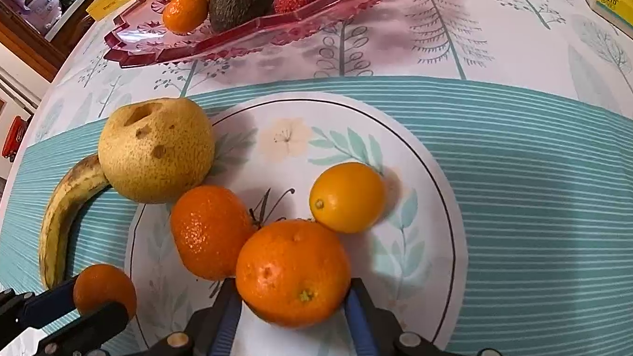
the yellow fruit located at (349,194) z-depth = 11.0 centimetres
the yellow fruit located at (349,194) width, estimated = 3.1 centimetres
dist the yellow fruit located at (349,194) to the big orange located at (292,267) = 3.7 centimetres
